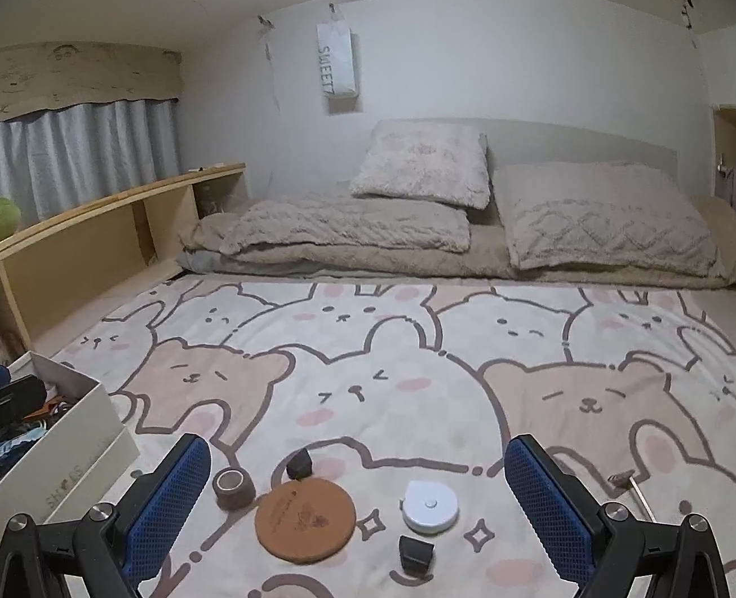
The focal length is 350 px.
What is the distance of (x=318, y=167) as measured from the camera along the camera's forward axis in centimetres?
124.5

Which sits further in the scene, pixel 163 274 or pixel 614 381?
pixel 163 274

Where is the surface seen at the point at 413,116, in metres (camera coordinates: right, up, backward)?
(0.159, 0.641, -1.091)

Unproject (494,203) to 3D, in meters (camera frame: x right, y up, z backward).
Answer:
(0.375, 0.290, -0.965)

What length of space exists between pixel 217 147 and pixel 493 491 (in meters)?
1.502

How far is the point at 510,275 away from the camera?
2.573 feet

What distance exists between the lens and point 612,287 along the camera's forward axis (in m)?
0.670

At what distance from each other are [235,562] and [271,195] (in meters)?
1.307

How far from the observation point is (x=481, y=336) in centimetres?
55.3

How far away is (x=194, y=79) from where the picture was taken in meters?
1.159

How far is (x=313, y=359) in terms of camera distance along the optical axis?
0.545 meters

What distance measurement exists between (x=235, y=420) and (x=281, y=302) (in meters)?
0.362

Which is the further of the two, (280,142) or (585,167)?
(280,142)

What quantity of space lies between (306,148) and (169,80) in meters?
0.737

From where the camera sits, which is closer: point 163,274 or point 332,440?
point 332,440

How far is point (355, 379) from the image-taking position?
19.07 inches

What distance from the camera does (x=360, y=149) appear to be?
118.2 cm

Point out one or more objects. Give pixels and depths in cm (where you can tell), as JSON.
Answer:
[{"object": "rug", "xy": [469, 355], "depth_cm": 50.5}, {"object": "thin rod", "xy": [643, 501]}]
